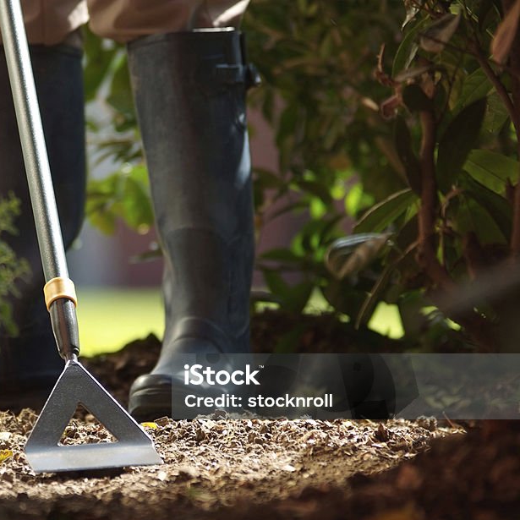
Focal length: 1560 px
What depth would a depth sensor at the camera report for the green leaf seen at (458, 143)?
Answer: 1.48 meters
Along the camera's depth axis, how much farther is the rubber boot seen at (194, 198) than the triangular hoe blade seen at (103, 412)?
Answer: 0.27 meters
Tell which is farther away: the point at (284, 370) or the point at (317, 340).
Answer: the point at (317, 340)
